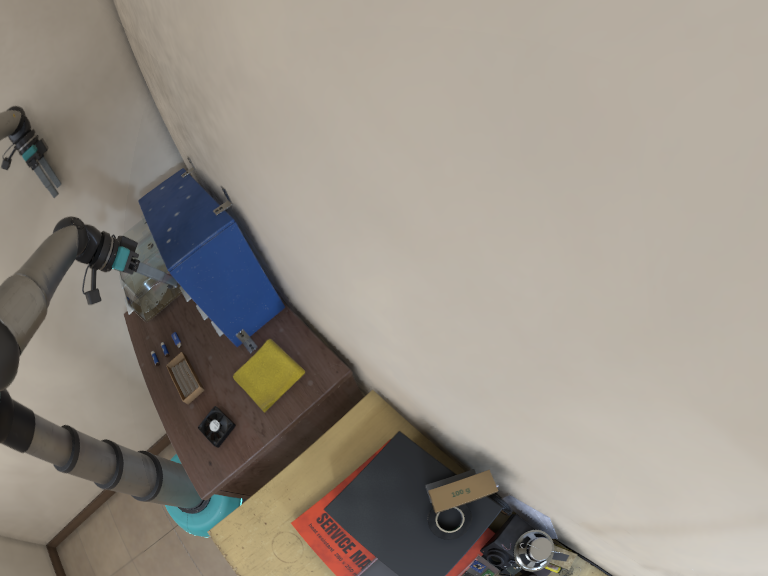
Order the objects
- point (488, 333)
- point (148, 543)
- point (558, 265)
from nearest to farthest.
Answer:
point (558, 265) → point (488, 333) → point (148, 543)

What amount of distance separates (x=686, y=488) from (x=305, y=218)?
0.406m

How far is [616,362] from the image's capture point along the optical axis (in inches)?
5.26

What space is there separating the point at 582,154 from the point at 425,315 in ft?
0.631

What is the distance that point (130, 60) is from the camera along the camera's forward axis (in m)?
0.554

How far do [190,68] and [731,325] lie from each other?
52.4 cm

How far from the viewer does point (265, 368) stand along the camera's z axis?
0.714 meters

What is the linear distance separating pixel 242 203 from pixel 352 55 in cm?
46.3

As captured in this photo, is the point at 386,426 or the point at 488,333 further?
the point at 386,426

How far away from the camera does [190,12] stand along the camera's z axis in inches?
8.28

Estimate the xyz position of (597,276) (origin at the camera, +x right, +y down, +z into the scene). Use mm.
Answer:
(87, -5, 117)

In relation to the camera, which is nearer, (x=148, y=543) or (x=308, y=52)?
(x=308, y=52)

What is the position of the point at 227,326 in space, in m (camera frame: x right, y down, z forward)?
(-0.357, 0.088, 0.703)

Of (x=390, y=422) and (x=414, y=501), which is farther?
(x=390, y=422)

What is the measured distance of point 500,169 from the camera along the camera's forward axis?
0.403 feet

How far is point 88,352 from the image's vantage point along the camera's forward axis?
86.2cm

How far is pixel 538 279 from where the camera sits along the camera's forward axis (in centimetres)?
14.6

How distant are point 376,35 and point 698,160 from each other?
131 millimetres

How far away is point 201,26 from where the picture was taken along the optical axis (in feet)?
0.707

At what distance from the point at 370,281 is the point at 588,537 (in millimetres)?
488

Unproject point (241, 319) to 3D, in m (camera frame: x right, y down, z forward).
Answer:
(-0.331, 0.073, 0.726)

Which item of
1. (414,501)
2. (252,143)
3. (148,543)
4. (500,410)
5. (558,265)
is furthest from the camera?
(148,543)

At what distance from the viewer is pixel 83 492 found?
101.4 cm
